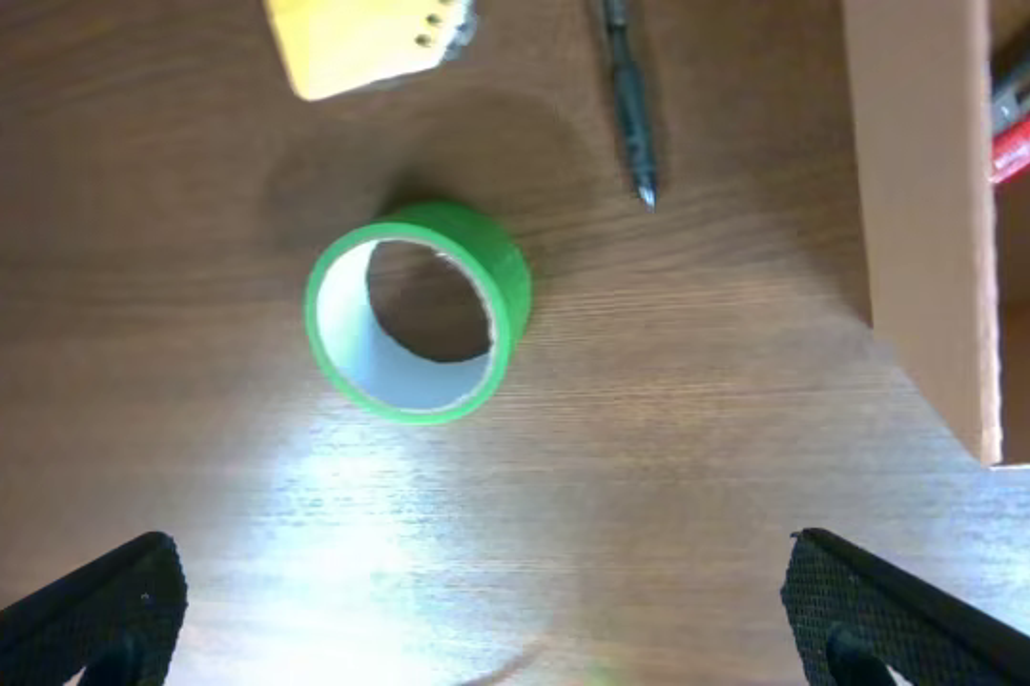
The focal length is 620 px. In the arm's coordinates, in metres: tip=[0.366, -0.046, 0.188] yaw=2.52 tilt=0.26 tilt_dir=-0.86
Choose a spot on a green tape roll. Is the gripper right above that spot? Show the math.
Green tape roll: at (412, 389)
Going straight down, the gripper lands at: (607, 252)
Error right in the image ≈ -0.081 m
Error up in the image ≈ -0.063 m
Image right, in the arm's axes = (cos(yaw), sin(yaw)) = (cos(2.52), sin(2.52)) = (-0.813, 0.582)
Image up, in the arm's axes = (-sin(yaw), cos(yaw)) = (-0.582, -0.813)
Move = error right · image right + error up · image up = -0.081 · (-0.813, 0.582) + (-0.063) · (-0.582, -0.813) = (0.103, 0.004) m
Goal = tip + move = (0.366, -0.046) + (0.103, 0.004) = (0.469, -0.042) m
Length of the move = √(0.103² + 0.004²) = 0.103 m
Lined up (within 0.02 m)? 0.103 ≥ 0.02, so no
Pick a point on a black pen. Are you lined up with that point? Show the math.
Black pen: at (626, 75)
Going straight down, the gripper lands at: (607, 252)
Error right in the image ≈ 0.003 m
Error up in the image ≈ 0.073 m
Image right, in the arm's axes = (cos(yaw), sin(yaw)) = (cos(2.52), sin(2.52)) = (-0.813, 0.582)
Image up, in the arm's axes = (-sin(yaw), cos(yaw)) = (-0.582, -0.813)
Move = error right · image right + error up · image up = 0.003 · (-0.813, 0.582) + 0.073 · (-0.582, -0.813) = (-0.045, -0.058) m
Goal = tip + move = (0.366, -0.046) + (-0.045, -0.058) = (0.321, -0.104) m
Length of the move = √((-0.045)² + (-0.058)²) = 0.073 m
Lined up (within 0.02 m)? 0.073 ≥ 0.02, so no
